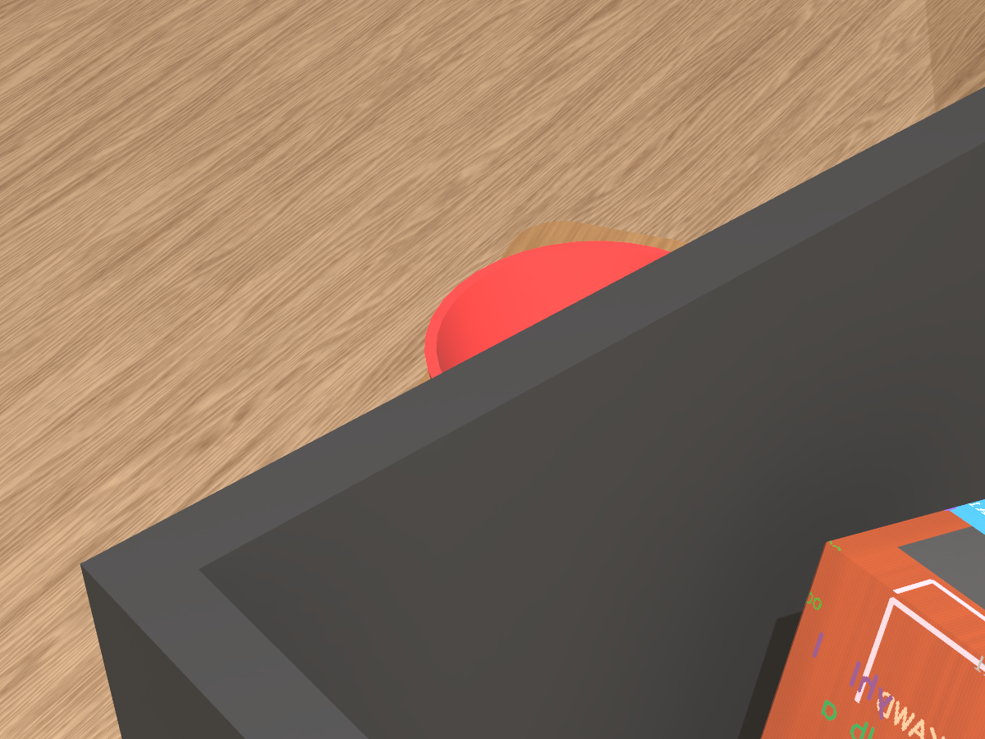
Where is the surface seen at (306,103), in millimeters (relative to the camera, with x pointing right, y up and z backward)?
(-194, 278, -2362)

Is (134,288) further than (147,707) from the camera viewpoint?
Yes

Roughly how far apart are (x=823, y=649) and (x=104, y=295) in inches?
71.45

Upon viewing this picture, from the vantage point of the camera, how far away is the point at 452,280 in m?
2.11

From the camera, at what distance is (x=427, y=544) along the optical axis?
0.33 meters

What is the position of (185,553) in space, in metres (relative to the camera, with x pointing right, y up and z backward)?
(-0.041, -0.025, -0.304)

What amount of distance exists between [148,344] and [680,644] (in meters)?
1.71

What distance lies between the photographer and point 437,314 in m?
0.57

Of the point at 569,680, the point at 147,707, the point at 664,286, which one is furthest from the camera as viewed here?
the point at 569,680

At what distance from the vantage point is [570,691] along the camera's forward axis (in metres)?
0.37

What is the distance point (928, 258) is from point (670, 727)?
9.3cm

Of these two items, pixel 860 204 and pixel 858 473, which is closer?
pixel 860 204

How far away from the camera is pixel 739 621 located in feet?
1.29

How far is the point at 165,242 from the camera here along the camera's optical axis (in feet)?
7.16

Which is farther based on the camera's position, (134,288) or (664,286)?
(134,288)

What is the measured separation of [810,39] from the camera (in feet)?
7.89

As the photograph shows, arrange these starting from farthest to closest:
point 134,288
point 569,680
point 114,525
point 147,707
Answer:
point 134,288, point 114,525, point 569,680, point 147,707

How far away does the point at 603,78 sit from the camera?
2.37m

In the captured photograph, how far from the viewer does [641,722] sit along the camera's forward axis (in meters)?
0.39

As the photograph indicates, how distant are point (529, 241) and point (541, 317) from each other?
13.2 cm

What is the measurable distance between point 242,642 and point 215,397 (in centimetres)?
171.7

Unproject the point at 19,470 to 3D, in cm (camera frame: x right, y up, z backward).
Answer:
(-40.5, -8.7, -193.1)

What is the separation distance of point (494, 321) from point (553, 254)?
24mm
